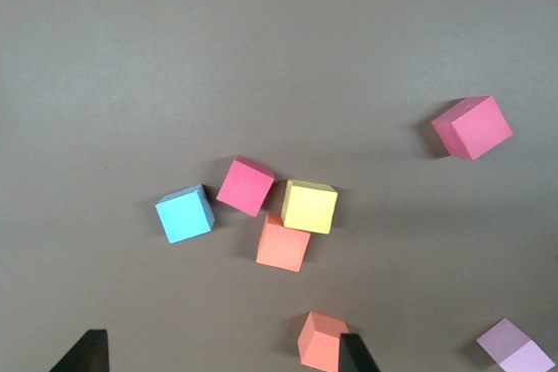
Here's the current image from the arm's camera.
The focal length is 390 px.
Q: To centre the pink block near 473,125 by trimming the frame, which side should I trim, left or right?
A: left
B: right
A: A
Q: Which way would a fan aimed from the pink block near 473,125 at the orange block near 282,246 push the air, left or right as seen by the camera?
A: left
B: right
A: A
